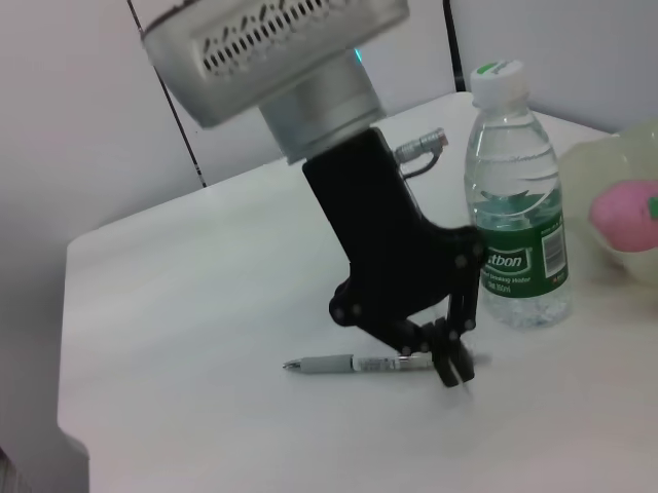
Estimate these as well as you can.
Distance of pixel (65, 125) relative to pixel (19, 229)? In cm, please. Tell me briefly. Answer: The actual distance between pixel (19, 229) and pixel (65, 125) is close to 14.7 cm.
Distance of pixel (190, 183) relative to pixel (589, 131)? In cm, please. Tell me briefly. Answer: The actual distance between pixel (589, 131) and pixel (190, 183) is close to 53.1 cm.
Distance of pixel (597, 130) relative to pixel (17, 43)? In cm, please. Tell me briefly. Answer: The actual distance between pixel (17, 43) and pixel (597, 130) is close to 67.8 cm.
